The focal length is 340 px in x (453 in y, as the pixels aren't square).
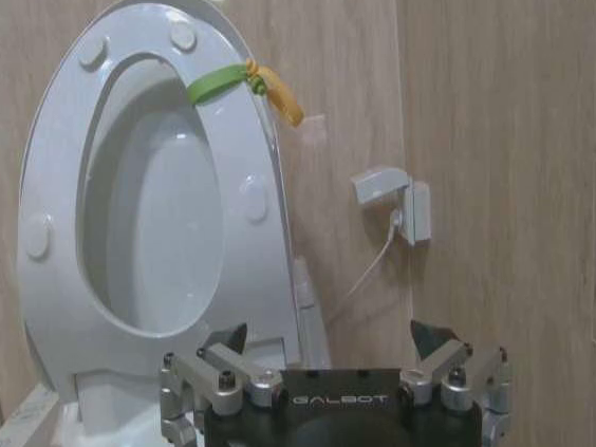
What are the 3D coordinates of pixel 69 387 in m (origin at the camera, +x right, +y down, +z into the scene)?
(-0.341, 0.184, 0.523)

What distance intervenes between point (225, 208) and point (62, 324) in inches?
9.96

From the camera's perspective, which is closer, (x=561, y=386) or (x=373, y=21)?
(x=561, y=386)

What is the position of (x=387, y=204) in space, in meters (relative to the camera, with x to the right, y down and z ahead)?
(0.215, -0.035, 0.811)

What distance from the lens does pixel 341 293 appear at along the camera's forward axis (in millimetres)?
838

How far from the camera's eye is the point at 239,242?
46.6 centimetres

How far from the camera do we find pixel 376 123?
0.826 metres

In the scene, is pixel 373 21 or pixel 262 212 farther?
pixel 373 21

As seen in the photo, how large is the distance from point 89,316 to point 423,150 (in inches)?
28.27

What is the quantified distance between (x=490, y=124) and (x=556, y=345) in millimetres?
263

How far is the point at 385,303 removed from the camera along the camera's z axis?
2.716 ft

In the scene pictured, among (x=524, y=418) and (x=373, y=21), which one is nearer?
(x=524, y=418)

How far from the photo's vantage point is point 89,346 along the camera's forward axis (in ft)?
1.602

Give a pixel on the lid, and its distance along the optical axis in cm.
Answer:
(178, 224), 55.5 cm

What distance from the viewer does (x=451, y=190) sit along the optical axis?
683mm

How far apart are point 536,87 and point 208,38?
446 millimetres

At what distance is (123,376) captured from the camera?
20.26 inches

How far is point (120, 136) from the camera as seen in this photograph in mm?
532
